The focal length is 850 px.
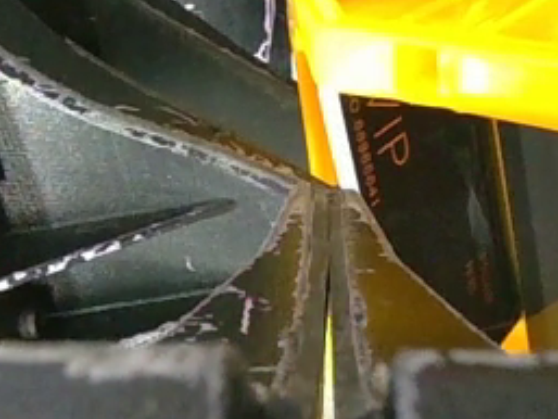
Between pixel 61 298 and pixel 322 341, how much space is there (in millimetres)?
98

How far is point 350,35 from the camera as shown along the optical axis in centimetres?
12.0

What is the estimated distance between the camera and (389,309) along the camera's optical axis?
3.59 inches

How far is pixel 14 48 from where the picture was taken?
14.2 cm

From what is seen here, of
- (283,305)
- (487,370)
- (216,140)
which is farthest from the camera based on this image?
(216,140)

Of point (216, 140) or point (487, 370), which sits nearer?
point (487, 370)

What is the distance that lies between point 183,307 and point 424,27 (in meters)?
0.078

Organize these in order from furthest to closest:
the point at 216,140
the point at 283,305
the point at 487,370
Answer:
the point at 216,140, the point at 283,305, the point at 487,370

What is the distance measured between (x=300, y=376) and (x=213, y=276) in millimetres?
95

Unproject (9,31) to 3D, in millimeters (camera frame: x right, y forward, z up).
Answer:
(-45, 144, 30)

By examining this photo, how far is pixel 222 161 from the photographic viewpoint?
15.5cm

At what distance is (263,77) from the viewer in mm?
191

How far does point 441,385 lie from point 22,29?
0.129 meters

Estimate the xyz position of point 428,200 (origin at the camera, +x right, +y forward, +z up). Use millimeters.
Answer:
(30, 167, 2)

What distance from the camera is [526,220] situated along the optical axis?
0.198m

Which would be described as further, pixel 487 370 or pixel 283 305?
pixel 283 305

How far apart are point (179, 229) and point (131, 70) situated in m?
0.044

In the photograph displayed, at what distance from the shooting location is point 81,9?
182 millimetres

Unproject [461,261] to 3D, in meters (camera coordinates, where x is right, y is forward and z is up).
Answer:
(0.039, 0.180, -0.011)

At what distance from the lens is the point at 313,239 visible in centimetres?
11.7

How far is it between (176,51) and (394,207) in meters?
0.063

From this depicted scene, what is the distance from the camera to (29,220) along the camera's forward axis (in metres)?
0.164
